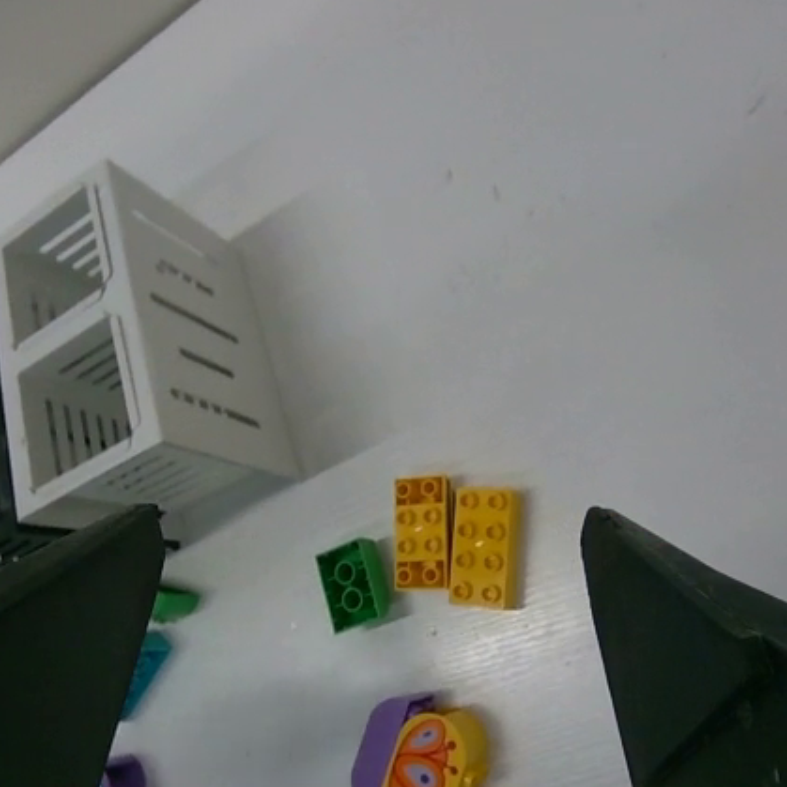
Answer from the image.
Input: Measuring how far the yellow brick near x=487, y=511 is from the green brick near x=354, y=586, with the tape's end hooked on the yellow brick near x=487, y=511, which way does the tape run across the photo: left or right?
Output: left
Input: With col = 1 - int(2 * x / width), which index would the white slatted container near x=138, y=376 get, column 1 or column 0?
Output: column 1
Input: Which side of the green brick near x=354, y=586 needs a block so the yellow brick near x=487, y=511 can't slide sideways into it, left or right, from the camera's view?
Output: right
